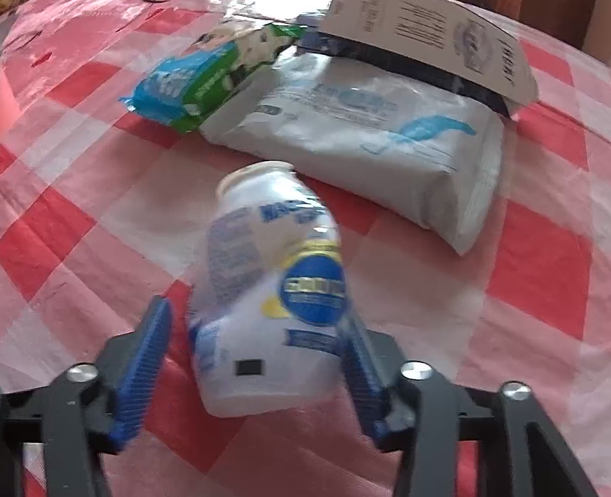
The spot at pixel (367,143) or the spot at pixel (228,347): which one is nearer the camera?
The spot at pixel (228,347).
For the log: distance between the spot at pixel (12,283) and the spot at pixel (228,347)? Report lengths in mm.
131 millimetres.
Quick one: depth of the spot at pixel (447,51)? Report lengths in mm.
167 millimetres.
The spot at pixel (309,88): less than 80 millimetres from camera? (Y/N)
N.
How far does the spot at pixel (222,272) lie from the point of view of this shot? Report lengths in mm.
110 millimetres.
